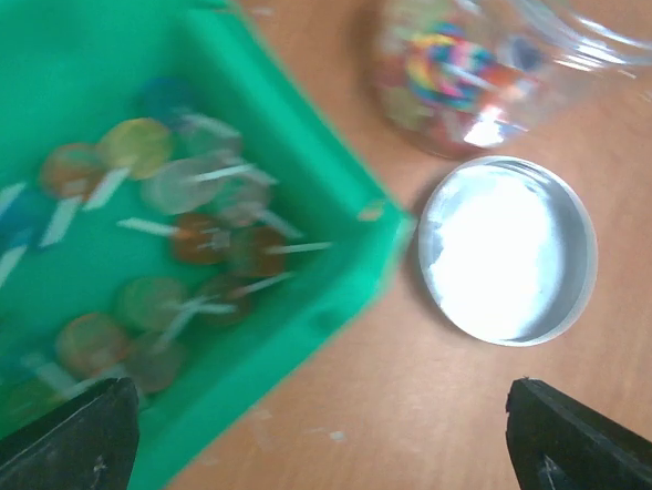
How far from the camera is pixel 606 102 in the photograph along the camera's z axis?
233mm

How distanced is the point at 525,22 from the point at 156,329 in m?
0.233

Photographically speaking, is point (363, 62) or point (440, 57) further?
point (363, 62)

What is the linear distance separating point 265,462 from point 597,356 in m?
0.170

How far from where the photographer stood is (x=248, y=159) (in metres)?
0.174

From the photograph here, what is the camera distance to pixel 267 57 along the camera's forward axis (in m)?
0.152

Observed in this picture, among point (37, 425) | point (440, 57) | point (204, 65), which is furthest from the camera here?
point (440, 57)

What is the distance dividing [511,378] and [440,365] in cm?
3.8

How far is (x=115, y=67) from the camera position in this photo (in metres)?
0.152

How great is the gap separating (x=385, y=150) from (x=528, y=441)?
5.66 inches

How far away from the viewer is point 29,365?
155 millimetres

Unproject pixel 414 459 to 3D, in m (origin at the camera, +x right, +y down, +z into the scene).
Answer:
(0.039, 0.095, 0.191)

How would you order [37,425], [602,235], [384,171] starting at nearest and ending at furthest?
[37,425] < [384,171] < [602,235]

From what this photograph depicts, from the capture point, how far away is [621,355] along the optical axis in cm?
21.9

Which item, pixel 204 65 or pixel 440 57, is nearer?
pixel 204 65

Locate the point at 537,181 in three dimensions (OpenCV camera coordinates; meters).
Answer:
(0.105, -0.032, 0.216)

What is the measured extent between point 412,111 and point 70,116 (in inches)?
5.39

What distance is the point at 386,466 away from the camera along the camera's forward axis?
18.8 cm

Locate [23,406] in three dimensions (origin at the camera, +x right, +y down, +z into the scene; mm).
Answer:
(-109, 58, 152)

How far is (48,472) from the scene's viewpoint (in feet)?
0.213

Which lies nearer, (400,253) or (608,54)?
(400,253)

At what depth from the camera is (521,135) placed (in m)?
0.220
